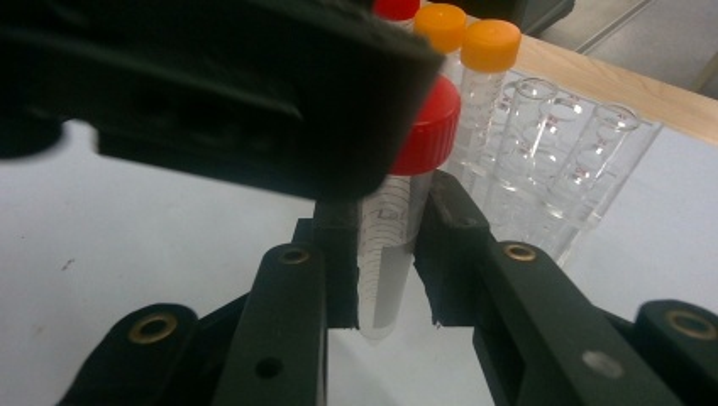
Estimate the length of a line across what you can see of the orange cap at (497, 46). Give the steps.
True size ≈ 2.0 cm
Opposite edges: (463, 46), (519, 46)
Size in pixels = 519 − 463 = 56 px
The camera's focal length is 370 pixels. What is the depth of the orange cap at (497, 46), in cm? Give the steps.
Distance from the camera = focal length × true size / size in pixels = 370 × 2.0 / 56 = 13.2 cm
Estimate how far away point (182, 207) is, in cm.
24.8
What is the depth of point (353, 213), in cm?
7.9
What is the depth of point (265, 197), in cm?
25.2
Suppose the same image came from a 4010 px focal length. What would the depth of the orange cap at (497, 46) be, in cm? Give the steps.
Distance from the camera = focal length × true size / size in pixels = 4010 × 2.0 / 56 = 143.2 cm
